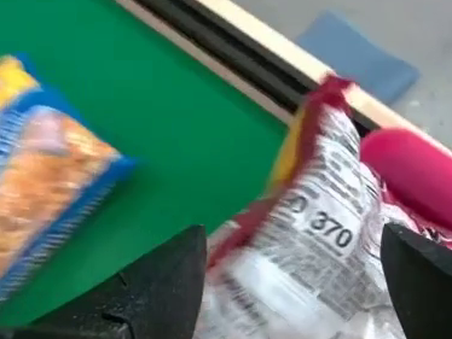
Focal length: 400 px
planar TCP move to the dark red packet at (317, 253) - 0.004 metres to the right, 0.005 metres down.
